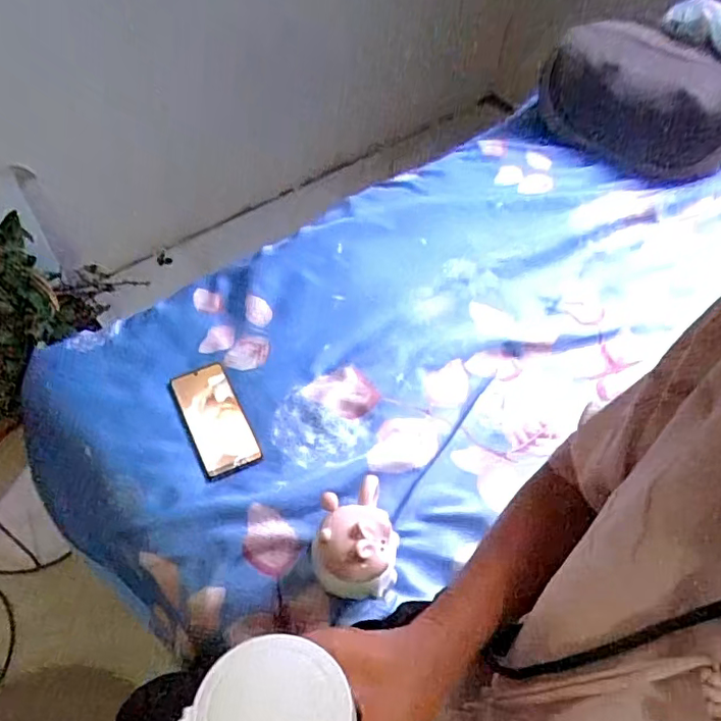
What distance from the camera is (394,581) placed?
64.1 centimetres

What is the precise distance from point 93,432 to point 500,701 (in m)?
0.581

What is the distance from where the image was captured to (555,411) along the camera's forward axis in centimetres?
79.7

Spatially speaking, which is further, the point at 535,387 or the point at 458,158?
the point at 458,158

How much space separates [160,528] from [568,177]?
2.879 feet

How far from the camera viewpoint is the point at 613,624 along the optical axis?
0.887 ft

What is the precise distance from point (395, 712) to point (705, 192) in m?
1.044

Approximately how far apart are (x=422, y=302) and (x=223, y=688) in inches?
27.67

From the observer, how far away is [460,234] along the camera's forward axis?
0.971m

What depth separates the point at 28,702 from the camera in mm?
991

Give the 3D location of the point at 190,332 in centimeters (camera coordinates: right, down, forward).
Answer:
(-23.8, -3.2, 83.4)

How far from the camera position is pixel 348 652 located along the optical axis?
30.2cm

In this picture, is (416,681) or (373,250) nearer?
(416,681)

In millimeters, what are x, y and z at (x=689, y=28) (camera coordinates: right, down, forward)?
(523, -511, 1081)

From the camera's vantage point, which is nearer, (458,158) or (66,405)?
(66,405)

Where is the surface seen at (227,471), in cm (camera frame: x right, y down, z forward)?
(-16.3, 13.9, 70.7)

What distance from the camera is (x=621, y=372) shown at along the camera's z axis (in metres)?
0.844

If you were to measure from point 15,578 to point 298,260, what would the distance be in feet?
2.895

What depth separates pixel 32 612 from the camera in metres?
1.091

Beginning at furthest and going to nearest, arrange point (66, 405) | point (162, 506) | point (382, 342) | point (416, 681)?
1. point (382, 342)
2. point (66, 405)
3. point (162, 506)
4. point (416, 681)

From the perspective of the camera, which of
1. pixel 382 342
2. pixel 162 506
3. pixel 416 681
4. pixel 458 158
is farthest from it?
pixel 458 158

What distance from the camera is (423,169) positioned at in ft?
3.563

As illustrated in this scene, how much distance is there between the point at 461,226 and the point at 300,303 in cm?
29.9
